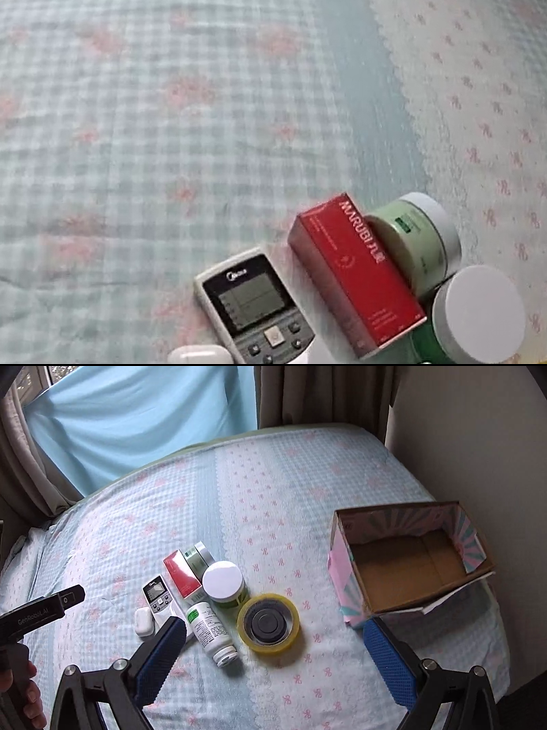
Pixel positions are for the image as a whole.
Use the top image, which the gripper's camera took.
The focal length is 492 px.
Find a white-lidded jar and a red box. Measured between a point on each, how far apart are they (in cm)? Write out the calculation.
White-lidded jar: pixel (478, 318), depth ~ 28.4 cm
Red box: pixel (355, 272), depth ~ 31.1 cm
Difference across the image ~ 8.5 cm
Depth difference = 31.1 - 28.4 = 2.7 cm
Distance = sqrt(difference across the image**2 + depth difference**2) = sqrt(8.5**2 + 2.7**2) = 8.9 cm
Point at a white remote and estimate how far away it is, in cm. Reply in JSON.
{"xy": [284, 362], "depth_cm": 31.3}
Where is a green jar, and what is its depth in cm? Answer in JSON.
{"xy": [418, 240], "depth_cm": 30.3}
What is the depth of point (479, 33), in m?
0.488
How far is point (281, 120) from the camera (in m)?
0.412
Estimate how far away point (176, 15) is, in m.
0.461
